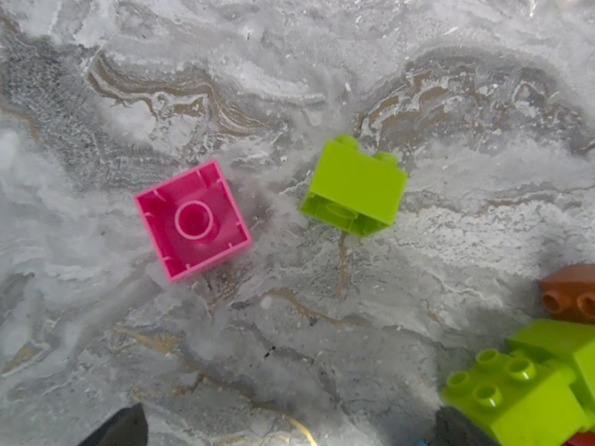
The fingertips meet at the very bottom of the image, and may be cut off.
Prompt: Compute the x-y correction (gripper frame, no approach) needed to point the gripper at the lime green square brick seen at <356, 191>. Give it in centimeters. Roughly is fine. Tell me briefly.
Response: Go 2 centimeters right and 6 centimeters up.

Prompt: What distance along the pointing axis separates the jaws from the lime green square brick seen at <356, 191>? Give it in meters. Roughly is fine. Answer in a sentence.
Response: Measured along the approach axis, the fingertips are short of the lime green square brick seen at <356, 191> by 0.04 meters.

